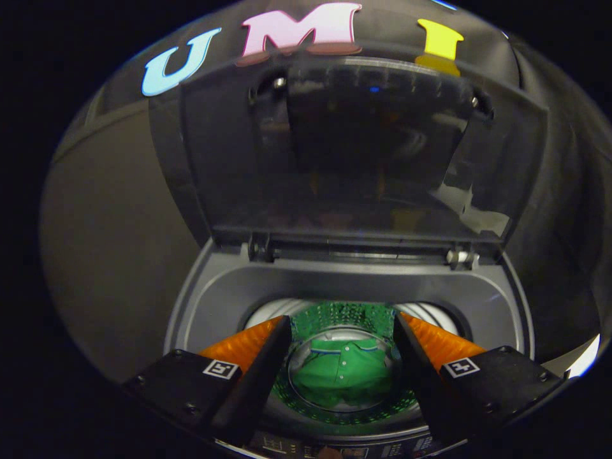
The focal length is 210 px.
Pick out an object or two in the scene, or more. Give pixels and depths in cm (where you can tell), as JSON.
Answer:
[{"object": "washing machine", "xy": [348, 289], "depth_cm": 24.1}, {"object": "lid", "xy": [352, 146], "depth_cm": 16.6}, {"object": "green garment", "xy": [345, 377]}, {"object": "perforated drum wall", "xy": [345, 314]}]

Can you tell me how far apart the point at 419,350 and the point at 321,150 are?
0.616 ft

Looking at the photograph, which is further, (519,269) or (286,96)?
(519,269)

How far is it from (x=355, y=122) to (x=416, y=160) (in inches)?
2.70

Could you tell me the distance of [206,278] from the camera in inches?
9.47

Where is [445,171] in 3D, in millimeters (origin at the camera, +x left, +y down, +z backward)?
(-131, -68, -161)

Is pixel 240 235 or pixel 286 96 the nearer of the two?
pixel 286 96

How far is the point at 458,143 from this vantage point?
137 mm

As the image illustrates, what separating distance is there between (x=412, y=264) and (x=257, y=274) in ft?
0.61

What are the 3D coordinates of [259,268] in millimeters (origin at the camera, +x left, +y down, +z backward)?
(57, 52, -242)

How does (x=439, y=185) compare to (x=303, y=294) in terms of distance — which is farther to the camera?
(x=303, y=294)

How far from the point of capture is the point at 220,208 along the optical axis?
23.7 cm

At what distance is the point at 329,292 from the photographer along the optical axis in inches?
9.87

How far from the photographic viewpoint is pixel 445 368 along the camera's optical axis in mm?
53

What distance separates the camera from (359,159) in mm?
174

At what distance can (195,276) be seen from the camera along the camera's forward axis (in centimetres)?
23.6

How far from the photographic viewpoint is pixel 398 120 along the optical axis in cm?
14.0

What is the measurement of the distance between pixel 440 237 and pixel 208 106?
0.31m
